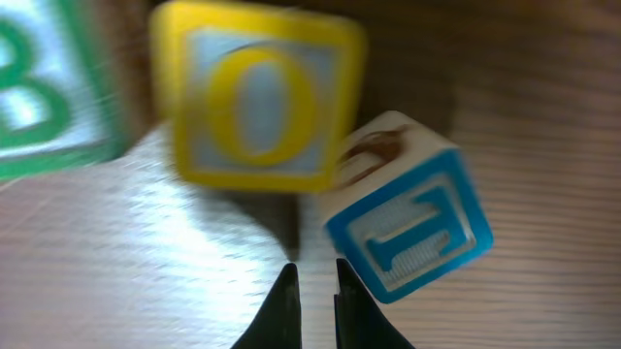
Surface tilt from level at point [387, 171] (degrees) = 79
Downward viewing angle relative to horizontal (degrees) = 65
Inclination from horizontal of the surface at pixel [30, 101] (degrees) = 2
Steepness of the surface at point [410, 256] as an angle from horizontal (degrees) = 5
